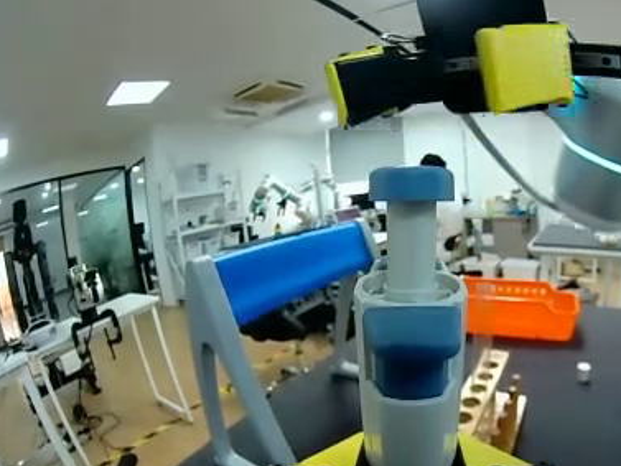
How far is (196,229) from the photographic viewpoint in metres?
4.708

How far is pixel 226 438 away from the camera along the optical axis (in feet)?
1.243

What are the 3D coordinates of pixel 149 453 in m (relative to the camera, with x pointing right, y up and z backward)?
(-0.968, -1.082, -1.483)

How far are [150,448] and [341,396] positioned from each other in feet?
5.410

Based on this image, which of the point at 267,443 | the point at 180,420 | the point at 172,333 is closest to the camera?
the point at 267,443

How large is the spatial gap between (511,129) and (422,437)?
5.648 metres

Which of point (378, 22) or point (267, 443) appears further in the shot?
point (378, 22)

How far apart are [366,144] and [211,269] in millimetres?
6401

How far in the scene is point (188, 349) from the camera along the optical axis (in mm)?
3007

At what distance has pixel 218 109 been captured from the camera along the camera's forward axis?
468.1 centimetres

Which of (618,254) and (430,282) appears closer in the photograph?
(430,282)

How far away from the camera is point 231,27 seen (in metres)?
2.528

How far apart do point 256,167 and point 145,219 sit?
2.012m

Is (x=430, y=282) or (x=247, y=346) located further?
(x=247, y=346)

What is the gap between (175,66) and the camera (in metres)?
3.047

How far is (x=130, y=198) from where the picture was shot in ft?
17.957

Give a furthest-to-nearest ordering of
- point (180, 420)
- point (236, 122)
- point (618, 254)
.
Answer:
point (236, 122) → point (180, 420) → point (618, 254)

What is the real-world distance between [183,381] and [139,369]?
0.627 metres

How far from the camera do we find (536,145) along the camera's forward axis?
4.381 metres

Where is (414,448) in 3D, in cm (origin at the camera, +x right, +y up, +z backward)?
(2.5, -5.5, -7.5)

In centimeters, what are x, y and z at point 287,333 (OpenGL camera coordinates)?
(-12.4, -48.6, -168.2)

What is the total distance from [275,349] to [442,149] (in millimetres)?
4372

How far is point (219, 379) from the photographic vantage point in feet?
7.536
